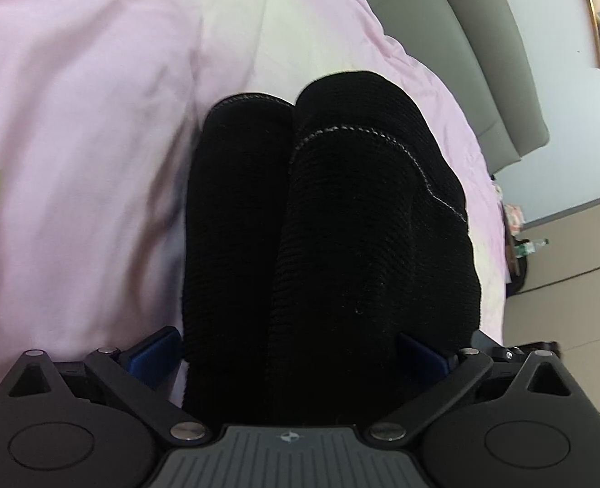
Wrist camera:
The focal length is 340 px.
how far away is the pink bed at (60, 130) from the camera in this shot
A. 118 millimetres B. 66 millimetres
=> A
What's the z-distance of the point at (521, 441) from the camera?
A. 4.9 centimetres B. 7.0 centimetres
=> A
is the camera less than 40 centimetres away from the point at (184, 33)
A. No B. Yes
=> B
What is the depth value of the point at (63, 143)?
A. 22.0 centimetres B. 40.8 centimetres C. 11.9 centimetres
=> C
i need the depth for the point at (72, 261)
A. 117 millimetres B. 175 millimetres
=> A
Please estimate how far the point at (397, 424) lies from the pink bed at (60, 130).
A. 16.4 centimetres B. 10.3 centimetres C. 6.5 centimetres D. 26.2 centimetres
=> A
